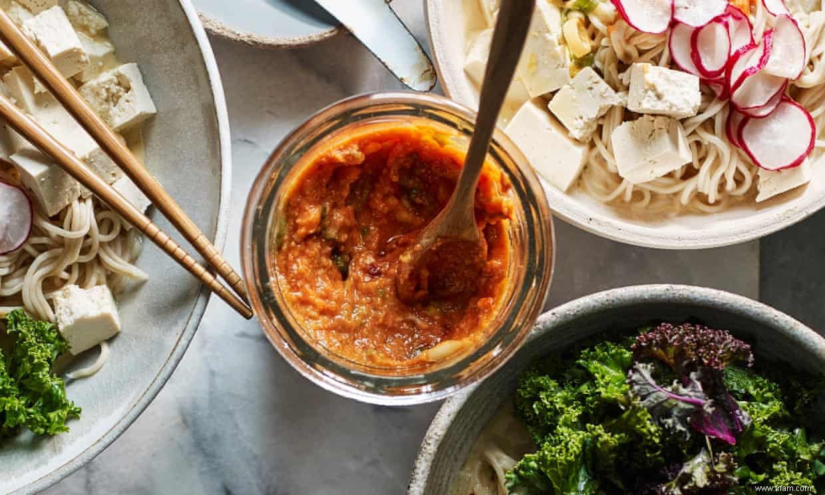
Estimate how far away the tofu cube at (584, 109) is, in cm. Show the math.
Endpoints: (568, 135), (614, 91)
Actual size: about 2.3 cm
Apparent size = sqrt((614 - 568)^2 + (135 - 91)^2) = 64 px
Focal length: about 1440 px
Depth = focal length * actual size / apparent size = 1440 * 2.3 / 64 = 51.7 cm
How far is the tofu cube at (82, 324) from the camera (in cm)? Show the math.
Endpoints: (69, 284), (98, 345)
Actual size: about 2.3 cm
Apparent size = sqrt((98 - 69)^2 + (345 - 284)^2) = 68 px
Depth = focal length * actual size / apparent size = 1440 * 2.3 / 68 = 48.7 cm
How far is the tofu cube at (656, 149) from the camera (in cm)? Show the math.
Endpoints: (614, 160), (685, 135)
Actual size: about 2.7 cm
Apparent size = sqrt((685 - 614)^2 + (160 - 135)^2) = 75 px
Depth = focal length * actual size / apparent size = 1440 * 2.7 / 75 = 51.8 cm
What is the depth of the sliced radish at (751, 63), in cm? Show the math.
Endpoints: (771, 30), (729, 95)
Actual size: about 2.8 cm
Apparent size = sqrt((771 - 729)^2 + (95 - 30)^2) = 77 px
Depth = focal length * actual size / apparent size = 1440 * 2.8 / 77 = 52.4 cm
